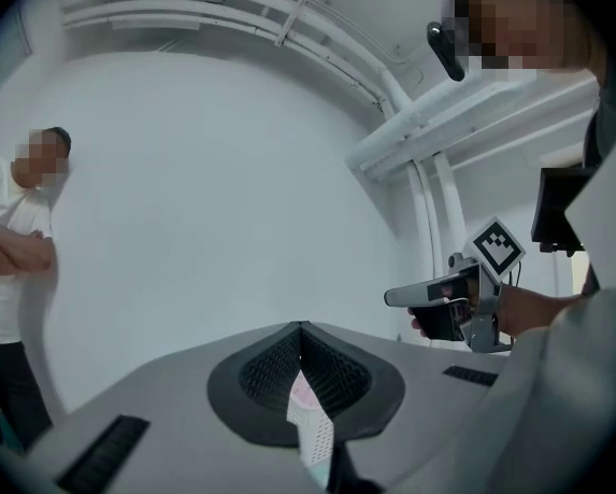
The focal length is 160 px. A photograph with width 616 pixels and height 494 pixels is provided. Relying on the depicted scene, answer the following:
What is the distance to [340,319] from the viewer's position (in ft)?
2.571

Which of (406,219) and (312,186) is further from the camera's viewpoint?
(406,219)

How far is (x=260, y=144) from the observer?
683mm

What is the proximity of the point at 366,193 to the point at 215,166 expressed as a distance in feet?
3.042

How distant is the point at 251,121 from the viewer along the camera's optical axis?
2.192ft

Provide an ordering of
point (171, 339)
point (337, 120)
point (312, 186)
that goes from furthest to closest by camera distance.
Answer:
point (337, 120) > point (312, 186) > point (171, 339)

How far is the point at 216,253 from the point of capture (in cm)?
53.6

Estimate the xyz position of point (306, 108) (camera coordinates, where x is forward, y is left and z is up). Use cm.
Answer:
(89.5, -0.4, 93.9)

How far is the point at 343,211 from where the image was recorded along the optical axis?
91.2 centimetres

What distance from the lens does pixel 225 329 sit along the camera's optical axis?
50.9 centimetres

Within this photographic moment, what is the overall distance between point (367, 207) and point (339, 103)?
0.961 metres

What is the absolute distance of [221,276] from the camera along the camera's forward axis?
53.5cm

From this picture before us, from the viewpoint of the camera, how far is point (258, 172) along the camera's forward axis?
0.662 meters

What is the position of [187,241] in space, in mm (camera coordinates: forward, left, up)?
(488, 423, 17)

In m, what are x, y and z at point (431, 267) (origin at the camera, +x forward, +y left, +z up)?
(0.791, -0.691, -0.116)

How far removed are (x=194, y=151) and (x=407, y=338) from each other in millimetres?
1657

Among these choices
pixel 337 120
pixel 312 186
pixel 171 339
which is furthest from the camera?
pixel 337 120

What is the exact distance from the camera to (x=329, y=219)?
84.4 centimetres

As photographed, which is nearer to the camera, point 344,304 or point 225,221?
point 225,221

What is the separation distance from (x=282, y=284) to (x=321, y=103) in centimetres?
130.8

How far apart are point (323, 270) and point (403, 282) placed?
2.420 ft

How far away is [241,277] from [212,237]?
183 mm

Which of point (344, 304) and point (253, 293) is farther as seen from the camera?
point (344, 304)
